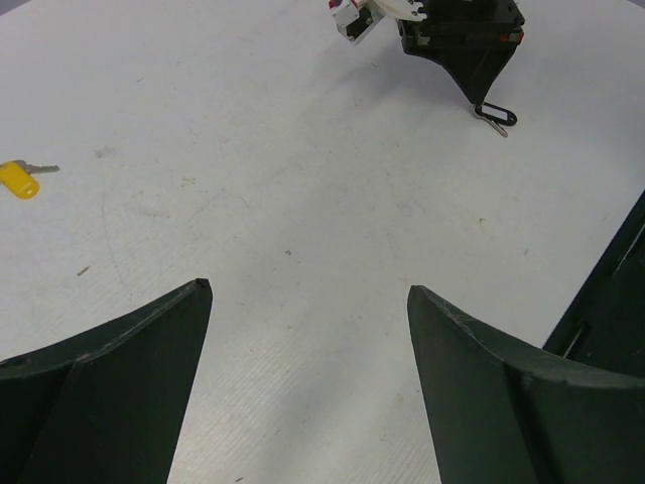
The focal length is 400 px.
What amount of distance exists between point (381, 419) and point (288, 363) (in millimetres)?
86

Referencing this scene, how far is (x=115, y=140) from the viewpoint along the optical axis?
409 mm

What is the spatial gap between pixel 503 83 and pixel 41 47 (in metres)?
0.540

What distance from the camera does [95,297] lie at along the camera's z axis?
343 millimetres

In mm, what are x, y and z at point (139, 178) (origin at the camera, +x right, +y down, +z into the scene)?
(-179, -67, 391)

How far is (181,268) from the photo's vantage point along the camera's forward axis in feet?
1.167

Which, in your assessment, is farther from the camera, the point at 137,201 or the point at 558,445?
the point at 137,201

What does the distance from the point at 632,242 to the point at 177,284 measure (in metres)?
0.433

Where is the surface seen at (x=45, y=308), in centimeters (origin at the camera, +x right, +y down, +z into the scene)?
(-23.7, 5.3, 33.8)

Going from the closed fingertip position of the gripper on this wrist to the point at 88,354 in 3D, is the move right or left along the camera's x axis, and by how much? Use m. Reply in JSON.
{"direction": "left", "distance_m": 0.042}

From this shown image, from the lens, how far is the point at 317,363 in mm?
326

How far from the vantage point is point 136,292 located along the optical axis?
346mm

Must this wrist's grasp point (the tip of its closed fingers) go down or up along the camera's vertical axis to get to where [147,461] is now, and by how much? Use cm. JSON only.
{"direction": "down", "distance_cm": 3.7}

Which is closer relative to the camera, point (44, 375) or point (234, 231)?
point (44, 375)

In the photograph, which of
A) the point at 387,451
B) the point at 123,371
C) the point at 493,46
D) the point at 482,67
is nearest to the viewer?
the point at 123,371

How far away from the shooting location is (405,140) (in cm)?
41.9

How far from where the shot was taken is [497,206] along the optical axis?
390 millimetres

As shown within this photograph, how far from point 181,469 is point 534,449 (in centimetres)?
30.1

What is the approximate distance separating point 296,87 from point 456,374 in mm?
412

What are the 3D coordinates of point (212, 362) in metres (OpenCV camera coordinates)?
(-0.089, 0.095, 0.324)

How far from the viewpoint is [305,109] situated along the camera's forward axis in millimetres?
433

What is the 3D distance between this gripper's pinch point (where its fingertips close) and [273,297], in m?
0.203

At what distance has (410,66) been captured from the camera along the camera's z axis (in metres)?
0.462

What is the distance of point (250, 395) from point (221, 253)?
127 millimetres

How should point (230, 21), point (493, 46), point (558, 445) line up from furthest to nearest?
1. point (230, 21)
2. point (493, 46)
3. point (558, 445)

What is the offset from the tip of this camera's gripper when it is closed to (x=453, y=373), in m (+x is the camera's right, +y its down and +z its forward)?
(0.038, 0.014, -0.052)

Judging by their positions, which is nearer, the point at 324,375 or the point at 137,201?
the point at 324,375
